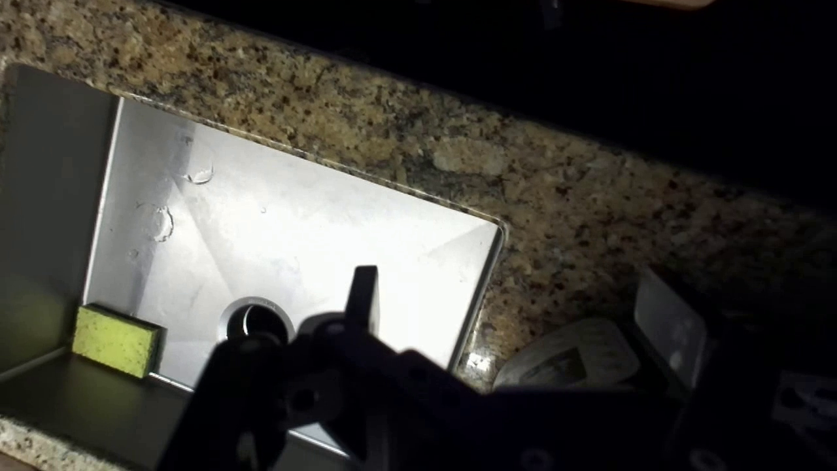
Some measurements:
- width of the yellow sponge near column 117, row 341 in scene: 7.9 cm
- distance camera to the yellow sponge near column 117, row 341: 67.2 cm
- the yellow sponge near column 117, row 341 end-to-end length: 12.6 cm
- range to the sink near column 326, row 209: 60.7 cm
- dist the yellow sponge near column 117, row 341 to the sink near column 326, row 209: 36.1 cm
